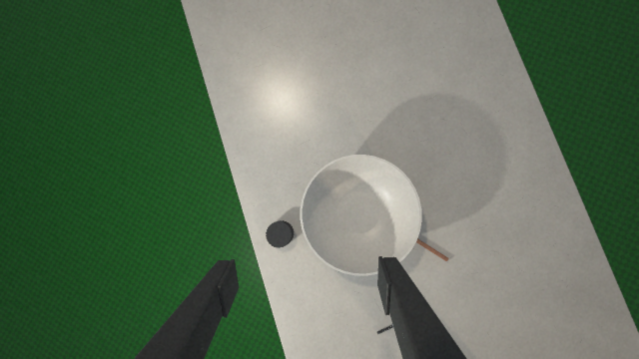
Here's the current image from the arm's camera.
the cap at (280,233) camera distance: 0.448 m
distance from the cap at (280,233) to the bowl at (360,213): 0.133 m
farther from camera (the bowl at (360,213) vs the spot at (203,90)): the spot at (203,90)
the hex key at (432,249) observed depth: 0.436 m
